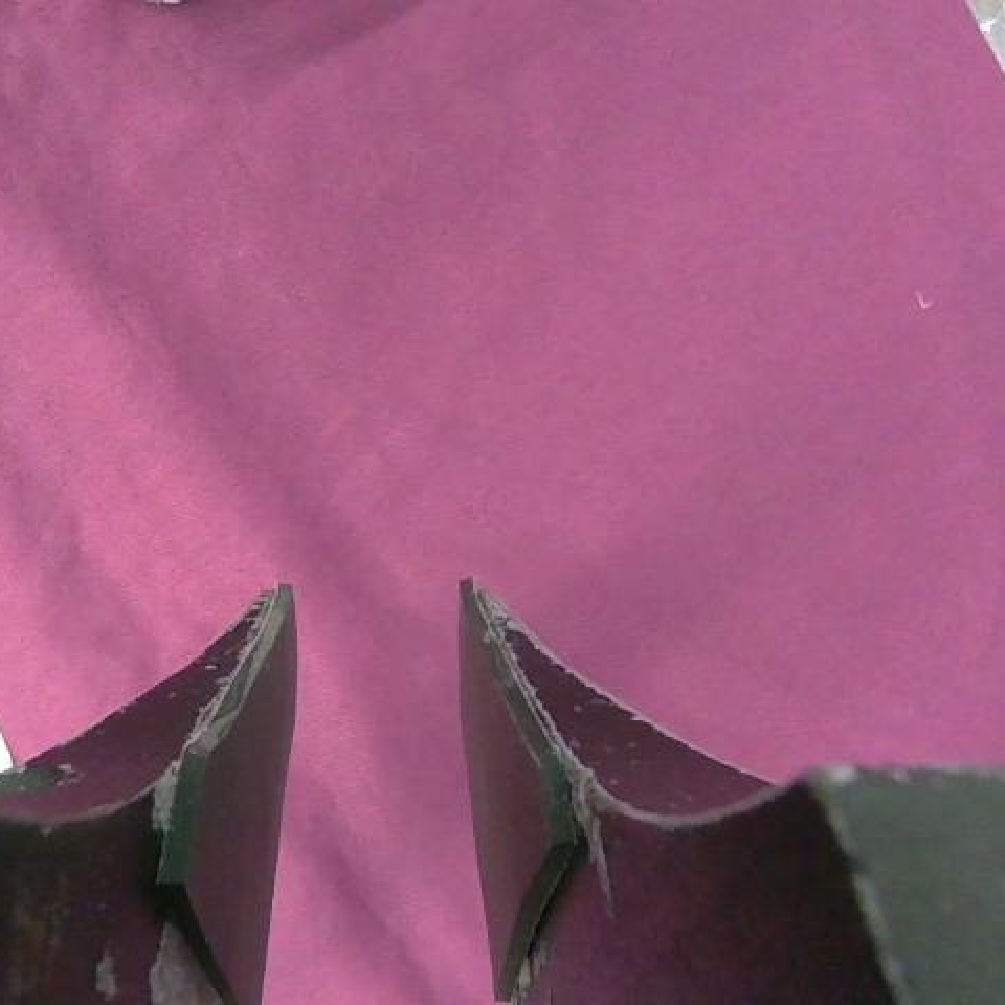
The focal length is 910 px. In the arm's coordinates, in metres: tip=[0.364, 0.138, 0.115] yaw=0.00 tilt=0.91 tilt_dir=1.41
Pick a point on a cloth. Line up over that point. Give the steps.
Cloth: pixel (59, 315)
Where the gripper would land: (302, 566)
Error right in the image: about -0.064 m
Error up in the image: about 0.067 m
Image right, in the arm's axes = (cos(yaw), sin(yaw)) = (cos(0.00), sin(0.00)) = (1.000, 0.000)
Image up, in the arm's axes = (-sin(yaw), cos(yaw)) = (0.000, 1.000)
Move = error right * image right + error up * image up = -0.064 * (1.000, 0.000) + 0.067 * (0.000, 1.000) = (-0.064, 0.067) m
New position = tip + move = (0.364, 0.138) + (-0.064, 0.067) = (0.300, 0.205) m
Distance to move = sqrt((-0.064)^2 + 0.067^2) = 0.093 m
Lined up to begin with (within 0.02 m)? 0.093 >= 0.02, so no
